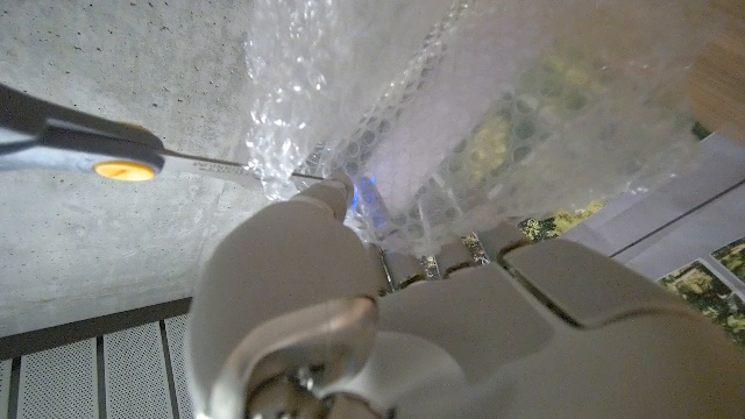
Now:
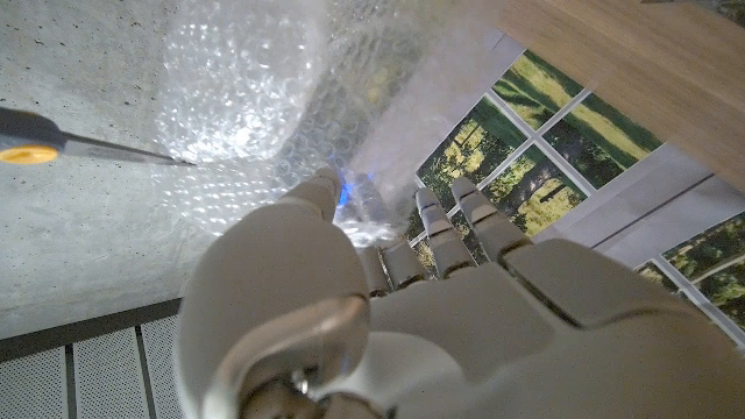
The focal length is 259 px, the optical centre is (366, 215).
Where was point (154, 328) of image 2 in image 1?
[176, 323]
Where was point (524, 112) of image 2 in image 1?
[555, 104]
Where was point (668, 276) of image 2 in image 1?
[719, 277]
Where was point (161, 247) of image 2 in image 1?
[184, 244]
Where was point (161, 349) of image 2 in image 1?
[183, 344]
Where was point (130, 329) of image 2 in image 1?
[155, 324]
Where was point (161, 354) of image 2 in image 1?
[183, 348]
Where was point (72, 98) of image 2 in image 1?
[106, 100]
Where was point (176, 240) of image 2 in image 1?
[198, 238]
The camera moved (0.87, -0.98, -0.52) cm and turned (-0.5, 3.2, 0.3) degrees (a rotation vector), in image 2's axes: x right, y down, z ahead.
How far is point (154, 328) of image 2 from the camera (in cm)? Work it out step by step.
Match in image 1: (176, 323)
Lens distortion: small, but non-square pixels can throw off triangulation
Depth ≈ 120.6 cm
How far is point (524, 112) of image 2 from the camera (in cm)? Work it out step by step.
Match in image 1: (555, 104)
Lens distortion: small, but non-square pixels can throw off triangulation
Depth ≈ 43.6 cm
